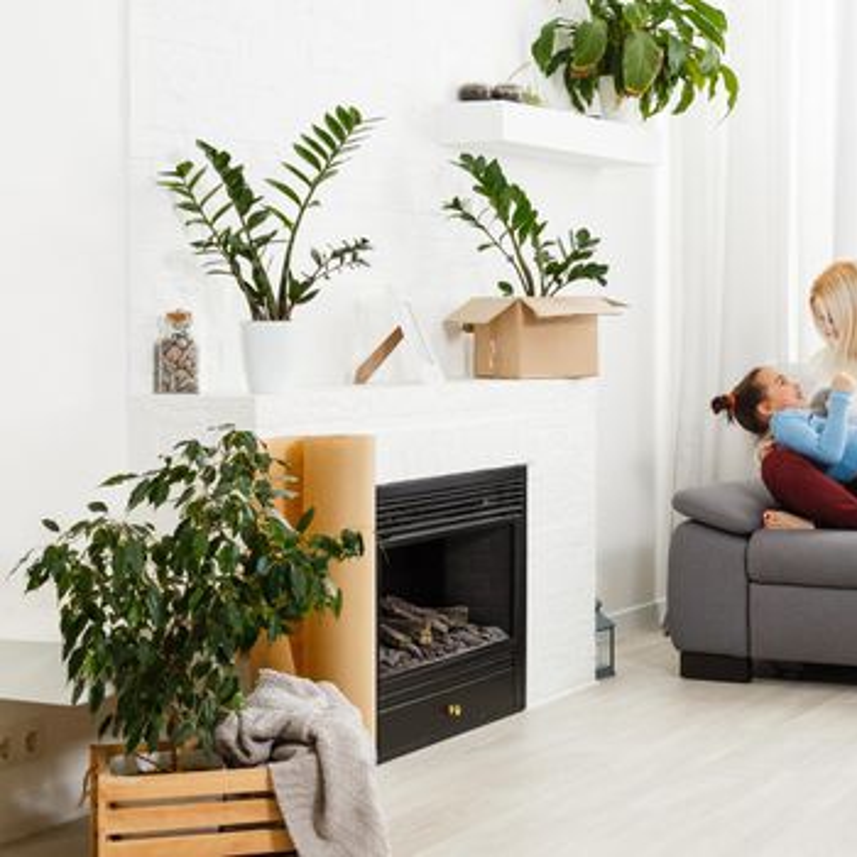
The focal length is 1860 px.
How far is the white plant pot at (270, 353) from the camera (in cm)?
395.9
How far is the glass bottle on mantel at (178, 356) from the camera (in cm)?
391.2
